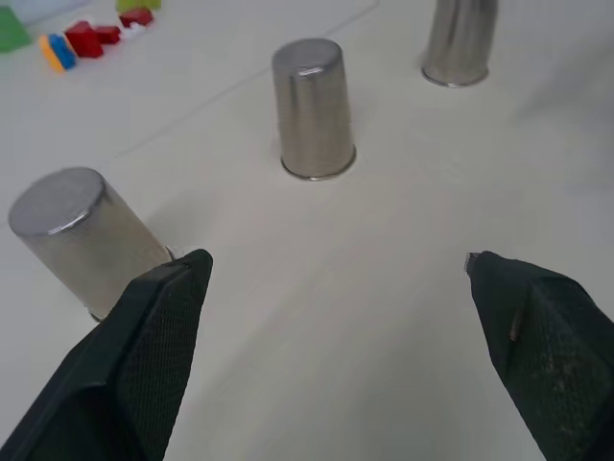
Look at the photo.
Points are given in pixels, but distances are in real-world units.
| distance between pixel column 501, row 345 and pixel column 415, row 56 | 35.4 centimetres |
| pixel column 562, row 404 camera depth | 6.4 centimetres |
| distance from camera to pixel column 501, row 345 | 8.2 centimetres |
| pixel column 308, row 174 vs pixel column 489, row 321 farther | pixel column 308, row 174 |
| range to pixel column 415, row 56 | 37.0 centimetres |
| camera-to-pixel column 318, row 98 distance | 23.5 centimetres |
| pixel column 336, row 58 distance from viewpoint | 23.1 centimetres |
